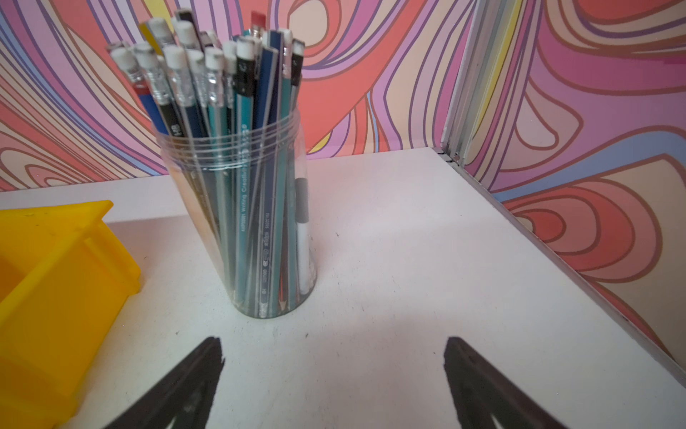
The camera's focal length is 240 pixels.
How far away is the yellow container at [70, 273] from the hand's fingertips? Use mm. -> 194 mm
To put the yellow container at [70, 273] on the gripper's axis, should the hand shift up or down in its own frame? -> down
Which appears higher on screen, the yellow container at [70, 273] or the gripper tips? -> the yellow container at [70, 273]
